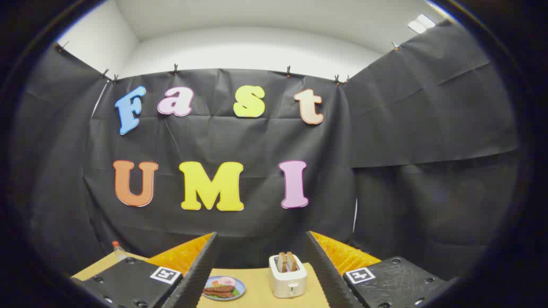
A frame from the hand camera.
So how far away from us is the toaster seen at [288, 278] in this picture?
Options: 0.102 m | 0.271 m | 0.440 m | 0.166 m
0.440 m
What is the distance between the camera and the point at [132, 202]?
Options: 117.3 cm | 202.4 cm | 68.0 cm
68.0 cm
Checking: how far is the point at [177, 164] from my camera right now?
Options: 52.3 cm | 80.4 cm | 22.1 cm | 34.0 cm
80.4 cm
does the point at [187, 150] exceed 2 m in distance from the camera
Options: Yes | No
No
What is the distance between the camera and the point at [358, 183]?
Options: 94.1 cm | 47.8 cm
94.1 cm
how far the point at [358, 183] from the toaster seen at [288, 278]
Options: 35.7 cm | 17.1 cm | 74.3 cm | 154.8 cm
74.3 cm
